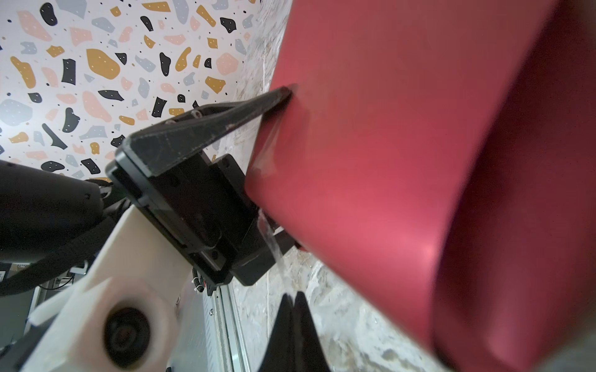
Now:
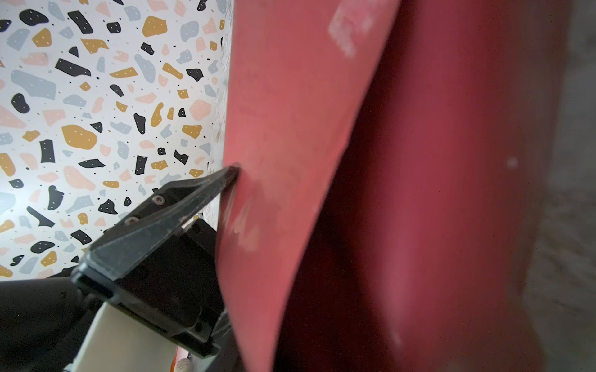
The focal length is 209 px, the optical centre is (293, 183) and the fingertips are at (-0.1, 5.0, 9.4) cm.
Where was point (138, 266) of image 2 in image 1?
[174, 168]
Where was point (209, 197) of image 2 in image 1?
[260, 110]
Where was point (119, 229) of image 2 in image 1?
[160, 126]
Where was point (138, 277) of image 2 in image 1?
[169, 184]
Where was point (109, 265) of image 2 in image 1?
[147, 159]
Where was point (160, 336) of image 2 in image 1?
[177, 251]
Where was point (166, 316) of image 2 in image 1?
[190, 228]
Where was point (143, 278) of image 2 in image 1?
[174, 186]
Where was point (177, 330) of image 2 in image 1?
[197, 247]
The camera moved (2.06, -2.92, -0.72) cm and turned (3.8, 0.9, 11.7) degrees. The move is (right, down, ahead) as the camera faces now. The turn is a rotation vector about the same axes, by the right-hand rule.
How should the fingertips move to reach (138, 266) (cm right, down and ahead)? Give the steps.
In image 1: (174, 168)
Lens distortion: small, but non-square pixels can throw off triangulation
Depth ≈ 12.0 cm
Right of the camera ≈ -8.9 cm
Down from the camera ≈ 4.5 cm
From the fingertips = (right, down, depth) - fingertips = (-8.9, 4.5, 12.0) - (-0.1, 5.0, 9.4) = (-8.8, -0.5, 2.6) cm
If I closed now, would that point be between the fingertips? no
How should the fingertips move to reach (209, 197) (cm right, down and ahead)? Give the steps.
In image 1: (260, 110)
Lens distortion: small, but non-square pixels can throw off triangulation
Depth ≈ 10.7 cm
Right of the camera = (x - centre x) · depth / focal length = (209 - 293) · 10.7 / 209 = -4.3 cm
Down from the camera = (y - centre y) · depth / focal length = (197 - 183) · 10.7 / 209 = 0.7 cm
From the fingertips = (right, down, depth) - fingertips = (-4.3, 0.7, 10.7) - (-0.1, 5.0, 9.4) = (-4.2, -4.3, 1.3) cm
If I closed now, would that point be between the fingertips? no
